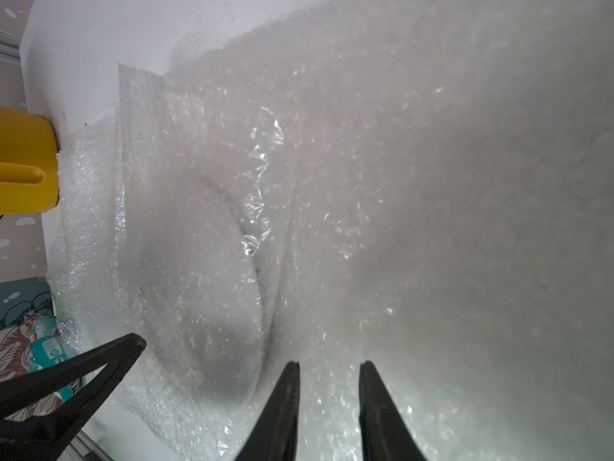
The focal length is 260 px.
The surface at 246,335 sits 18.7 cm from the camera.
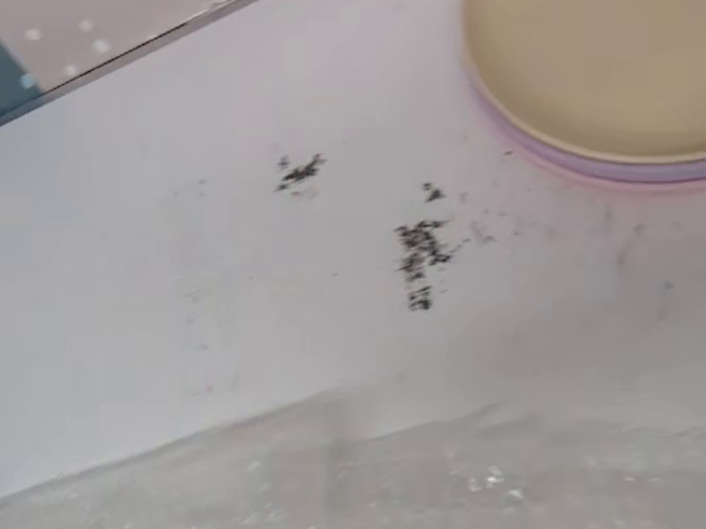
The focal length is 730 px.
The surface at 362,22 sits 45.0 cm from the camera.
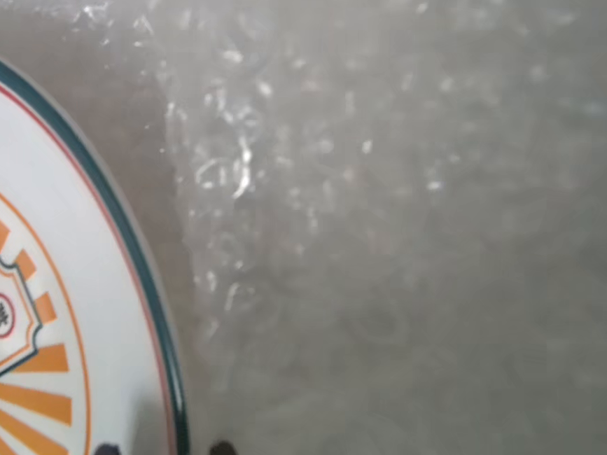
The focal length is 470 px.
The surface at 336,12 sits 9.4 cm from the camera.
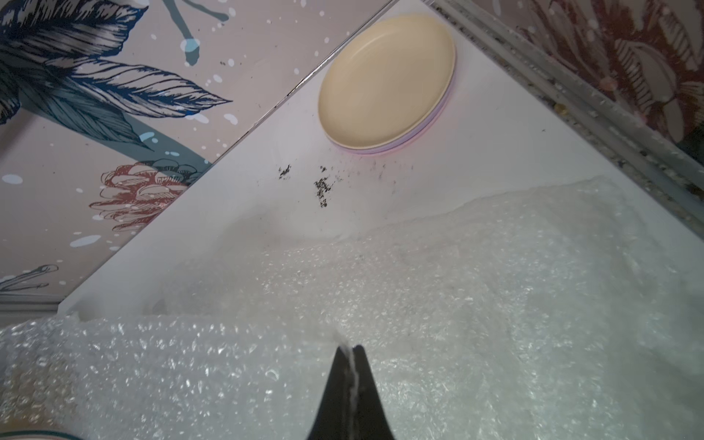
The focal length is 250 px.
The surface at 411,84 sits 33.0 cm from the camera.
